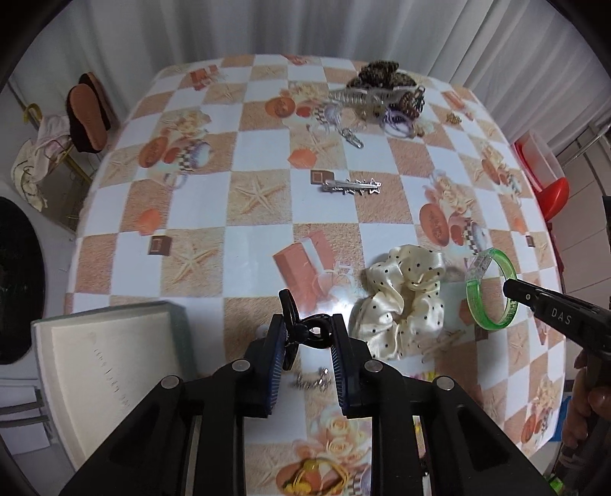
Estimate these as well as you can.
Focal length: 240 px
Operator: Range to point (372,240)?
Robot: 22.0cm
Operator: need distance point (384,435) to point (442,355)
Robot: 19.5cm
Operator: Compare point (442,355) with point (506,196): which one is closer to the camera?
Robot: Point (442,355)
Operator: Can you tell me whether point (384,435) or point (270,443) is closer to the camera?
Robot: Point (384,435)
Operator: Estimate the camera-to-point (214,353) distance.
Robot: 17.4cm
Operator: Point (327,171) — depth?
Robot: 23.9cm
